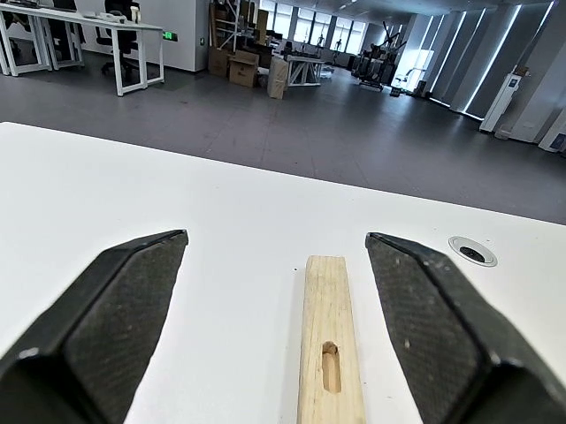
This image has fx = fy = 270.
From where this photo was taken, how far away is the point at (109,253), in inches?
2.7 inches

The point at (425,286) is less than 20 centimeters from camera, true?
yes

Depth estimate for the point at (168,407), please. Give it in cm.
14.7 centimeters

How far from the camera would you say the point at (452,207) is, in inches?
17.4 inches

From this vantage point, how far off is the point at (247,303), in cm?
21.5 centimeters

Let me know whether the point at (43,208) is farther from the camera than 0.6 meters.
no

